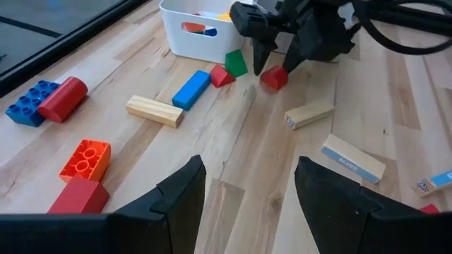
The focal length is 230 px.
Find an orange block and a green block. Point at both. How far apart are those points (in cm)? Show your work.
Orange block: pixel (87, 164), depth ≈ 24.6 cm
Green block: pixel (234, 63), depth ≈ 38.1 cm
Gap in the image plane ≈ 22.2 cm
Depth gap = 38.1 - 24.6 = 13.5 cm
Distance = √(gap in the image plane² + depth gap²) = √(22.2² + 13.5²) = 26.0 cm
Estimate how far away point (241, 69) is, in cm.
38.7
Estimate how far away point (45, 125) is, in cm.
29.6
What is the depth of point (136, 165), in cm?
27.0
